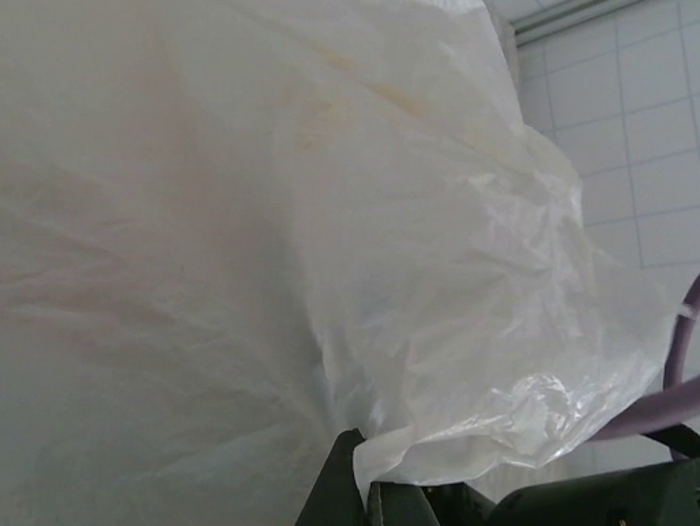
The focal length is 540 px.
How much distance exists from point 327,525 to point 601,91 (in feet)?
2.659

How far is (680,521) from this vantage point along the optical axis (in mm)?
116

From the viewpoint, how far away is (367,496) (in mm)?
71

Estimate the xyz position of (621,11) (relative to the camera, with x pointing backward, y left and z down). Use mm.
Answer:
(-725, -372, -344)

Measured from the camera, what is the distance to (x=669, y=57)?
69.2 cm

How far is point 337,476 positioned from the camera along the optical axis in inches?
2.91

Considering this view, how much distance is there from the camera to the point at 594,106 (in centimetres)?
74.5

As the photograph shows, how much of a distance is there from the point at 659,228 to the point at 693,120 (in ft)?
0.465

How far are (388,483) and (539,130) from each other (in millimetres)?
799

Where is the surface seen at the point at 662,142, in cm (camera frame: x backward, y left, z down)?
(-69.4, -41.2, -15.9)

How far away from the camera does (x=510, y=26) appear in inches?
30.05

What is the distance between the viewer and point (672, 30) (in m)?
0.691

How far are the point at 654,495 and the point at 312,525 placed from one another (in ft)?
0.312

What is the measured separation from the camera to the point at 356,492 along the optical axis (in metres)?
0.070

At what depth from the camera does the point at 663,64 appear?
69.6cm

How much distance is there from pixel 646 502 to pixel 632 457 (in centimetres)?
67.9

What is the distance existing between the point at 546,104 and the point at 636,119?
126 mm

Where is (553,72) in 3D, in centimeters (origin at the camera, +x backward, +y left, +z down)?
(-77.9, -29.9, -27.8)
